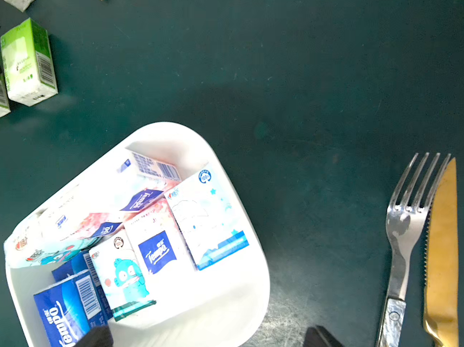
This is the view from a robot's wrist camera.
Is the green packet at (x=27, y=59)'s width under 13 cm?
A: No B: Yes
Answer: B
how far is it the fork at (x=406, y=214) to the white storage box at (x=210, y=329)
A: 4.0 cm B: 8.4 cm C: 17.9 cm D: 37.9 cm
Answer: C
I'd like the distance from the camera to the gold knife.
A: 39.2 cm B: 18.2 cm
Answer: B
